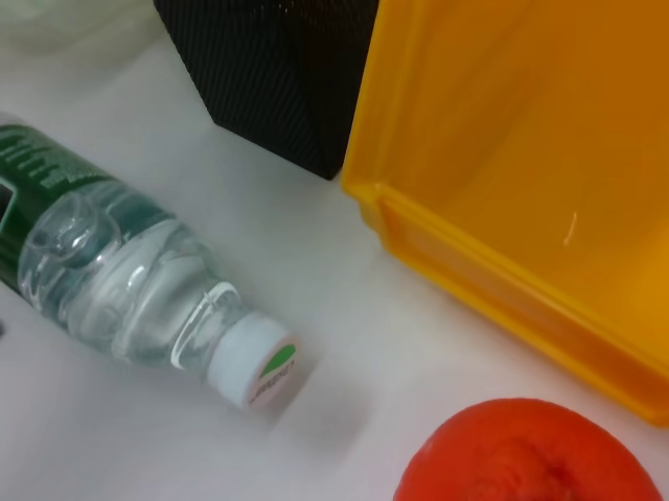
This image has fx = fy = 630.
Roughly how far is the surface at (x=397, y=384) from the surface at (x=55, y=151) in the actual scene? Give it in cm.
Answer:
16.2 cm
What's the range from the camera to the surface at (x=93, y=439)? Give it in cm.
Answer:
24.9 cm
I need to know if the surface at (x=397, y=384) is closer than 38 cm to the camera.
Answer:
yes
